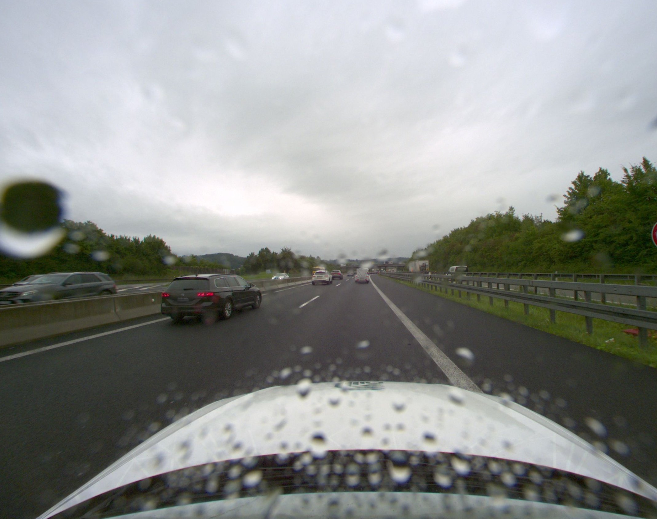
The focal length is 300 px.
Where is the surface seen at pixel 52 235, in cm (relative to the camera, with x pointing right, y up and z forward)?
(-4213, 357, 5046)

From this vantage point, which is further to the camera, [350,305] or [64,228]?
[64,228]

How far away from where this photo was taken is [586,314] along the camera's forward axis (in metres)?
6.02

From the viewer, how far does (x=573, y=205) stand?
114 feet

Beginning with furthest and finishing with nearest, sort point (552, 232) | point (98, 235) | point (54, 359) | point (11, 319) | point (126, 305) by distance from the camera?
1. point (98, 235)
2. point (552, 232)
3. point (126, 305)
4. point (11, 319)
5. point (54, 359)

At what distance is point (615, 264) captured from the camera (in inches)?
951

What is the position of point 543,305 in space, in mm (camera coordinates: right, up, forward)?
(5858, -1227, 7548)

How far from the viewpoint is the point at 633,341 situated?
212 inches

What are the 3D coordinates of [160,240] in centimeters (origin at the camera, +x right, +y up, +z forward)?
(-4332, 483, 8306)

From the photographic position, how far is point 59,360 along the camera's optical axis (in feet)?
18.7

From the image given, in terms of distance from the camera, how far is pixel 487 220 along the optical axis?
6493cm

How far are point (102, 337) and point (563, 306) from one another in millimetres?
11136

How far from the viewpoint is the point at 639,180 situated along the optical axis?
24.7 m

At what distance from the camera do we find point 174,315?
8461 millimetres

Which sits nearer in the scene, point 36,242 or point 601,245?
point 601,245

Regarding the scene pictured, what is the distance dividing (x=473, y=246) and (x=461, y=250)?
10039mm

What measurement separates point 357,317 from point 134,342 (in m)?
5.83

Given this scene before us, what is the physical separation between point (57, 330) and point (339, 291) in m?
16.2

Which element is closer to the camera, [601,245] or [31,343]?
[31,343]

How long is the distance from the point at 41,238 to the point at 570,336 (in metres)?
65.7

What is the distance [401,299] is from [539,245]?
30101mm

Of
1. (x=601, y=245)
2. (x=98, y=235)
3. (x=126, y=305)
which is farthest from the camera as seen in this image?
(x=98, y=235)

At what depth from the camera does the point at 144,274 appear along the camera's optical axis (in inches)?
2886
